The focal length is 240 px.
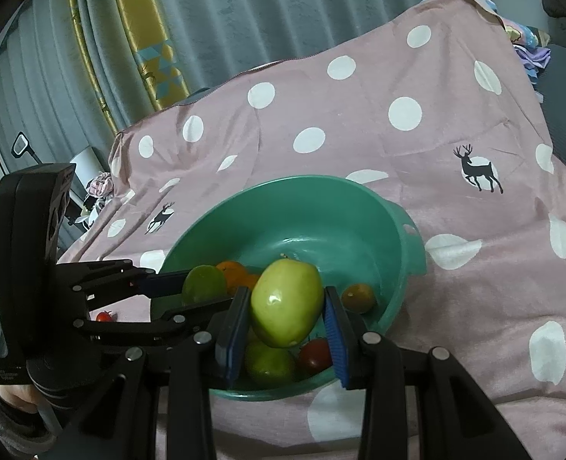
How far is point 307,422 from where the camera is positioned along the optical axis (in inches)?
5.04

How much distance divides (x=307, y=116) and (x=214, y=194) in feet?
0.84

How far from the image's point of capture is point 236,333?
0.266 feet

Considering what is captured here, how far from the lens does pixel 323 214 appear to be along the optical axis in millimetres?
238

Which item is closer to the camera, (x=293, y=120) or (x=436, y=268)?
(x=436, y=268)

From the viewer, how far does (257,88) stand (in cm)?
49.2

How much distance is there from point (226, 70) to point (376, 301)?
1.01m

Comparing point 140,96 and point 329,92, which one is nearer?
point 329,92

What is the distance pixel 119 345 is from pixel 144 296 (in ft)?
0.79

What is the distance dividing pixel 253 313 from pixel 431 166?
356 millimetres

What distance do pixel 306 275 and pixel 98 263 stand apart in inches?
6.46

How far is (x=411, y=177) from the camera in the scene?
0.31 m

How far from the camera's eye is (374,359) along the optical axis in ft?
0.21

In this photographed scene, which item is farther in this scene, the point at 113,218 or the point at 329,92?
the point at 113,218

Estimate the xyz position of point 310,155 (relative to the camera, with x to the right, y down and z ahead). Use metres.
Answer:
(0.052, -0.142, 0.431)

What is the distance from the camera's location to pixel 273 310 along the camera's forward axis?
0.10 meters

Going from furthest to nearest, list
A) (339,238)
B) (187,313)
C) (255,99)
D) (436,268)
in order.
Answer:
(255,99)
(339,238)
(436,268)
(187,313)

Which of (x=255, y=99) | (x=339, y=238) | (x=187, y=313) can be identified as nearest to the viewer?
(x=187, y=313)

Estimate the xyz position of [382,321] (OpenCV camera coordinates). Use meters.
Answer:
(0.049, 0.045, 0.102)

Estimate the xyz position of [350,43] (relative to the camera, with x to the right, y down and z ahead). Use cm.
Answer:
(15.1, -43.3, 40.2)

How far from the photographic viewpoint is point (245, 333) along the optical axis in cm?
9.3

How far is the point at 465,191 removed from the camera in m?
0.26

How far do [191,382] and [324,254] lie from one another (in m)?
0.20
